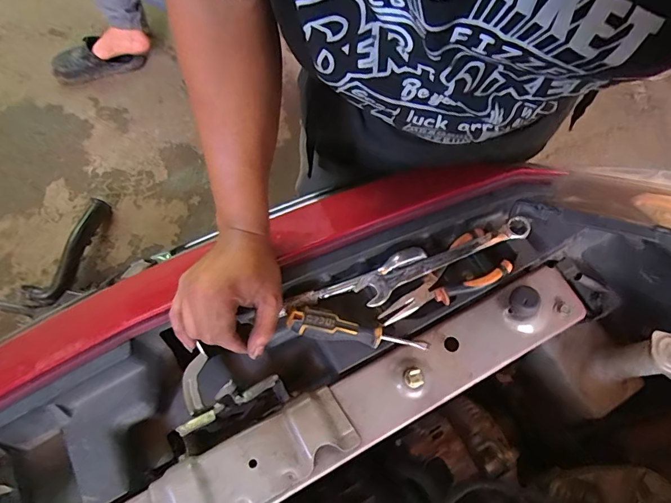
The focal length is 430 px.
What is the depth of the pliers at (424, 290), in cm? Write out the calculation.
Edge pixels: (384, 326), (503, 228)
True size across the line of sight ≈ 16.7 cm
Size in the image = √((503 - 384)² + (326 - 228)²) = 154 px
Depth = focal length · true size / size in the image = 430 · 16.7 / 154 = 46.6 cm
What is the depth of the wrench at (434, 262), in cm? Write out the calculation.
Edge pixels: (356, 292), (519, 216)
True size across the line of sight ≈ 19.6 cm
Size in the image = √((519 - 356)² + (292 - 216)²) = 180 px
Depth = focal length · true size / size in the image = 430 · 19.6 / 180 = 46.8 cm
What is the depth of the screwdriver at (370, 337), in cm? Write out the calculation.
Edge pixels: (286, 315), (427, 350)
True size across the line of sight ≈ 15.1 cm
Size in the image = √((427 - 286)² + (350 - 315)²) = 145 px
Depth = focal length · true size / size in the image = 430 · 15.1 / 145 = 44.8 cm
